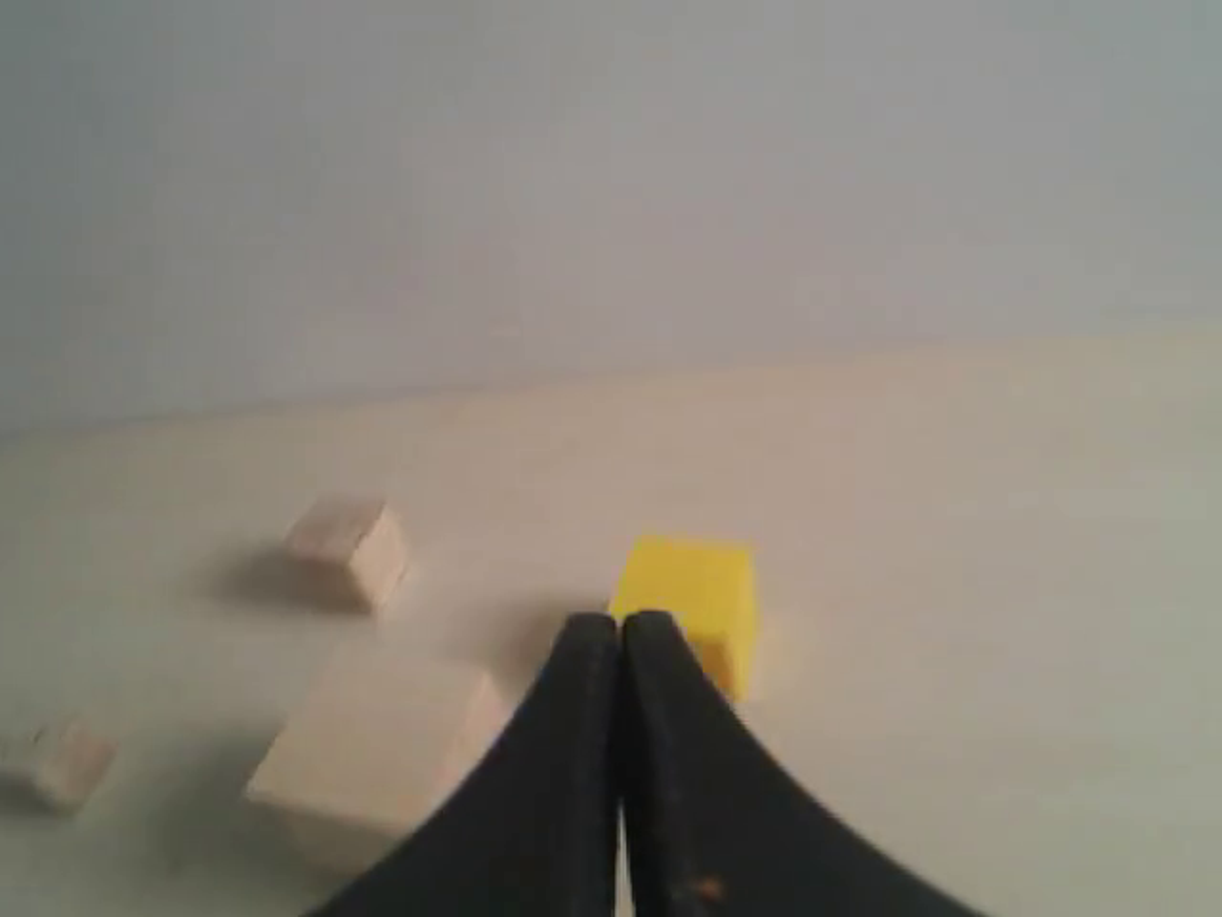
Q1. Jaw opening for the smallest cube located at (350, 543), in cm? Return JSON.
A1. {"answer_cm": 6.6}

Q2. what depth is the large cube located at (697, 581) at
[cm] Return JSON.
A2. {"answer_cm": 45.9}

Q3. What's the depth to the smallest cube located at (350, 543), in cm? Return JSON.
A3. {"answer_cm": 53.9}

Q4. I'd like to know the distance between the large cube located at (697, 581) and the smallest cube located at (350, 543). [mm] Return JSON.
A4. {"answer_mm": 207}

